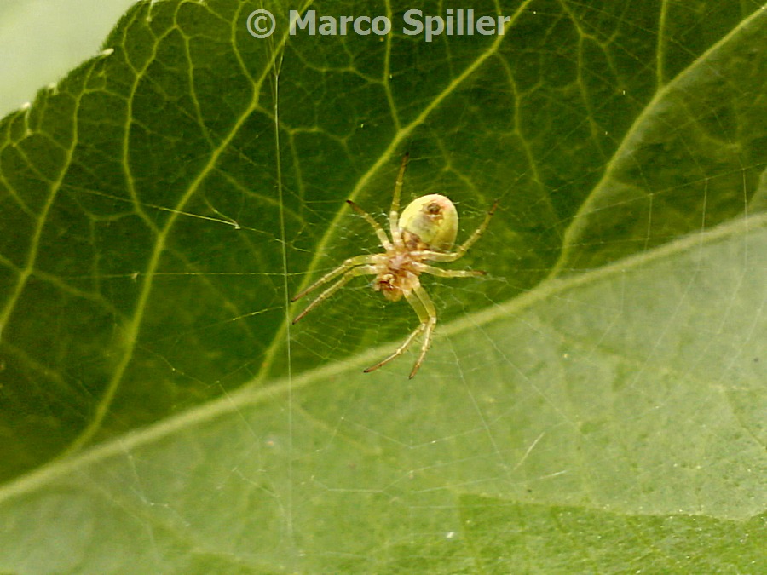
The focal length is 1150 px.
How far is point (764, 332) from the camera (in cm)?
5.4
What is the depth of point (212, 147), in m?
0.052
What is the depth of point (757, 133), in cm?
5.4
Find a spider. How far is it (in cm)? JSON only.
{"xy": [406, 261], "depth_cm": 6.9}
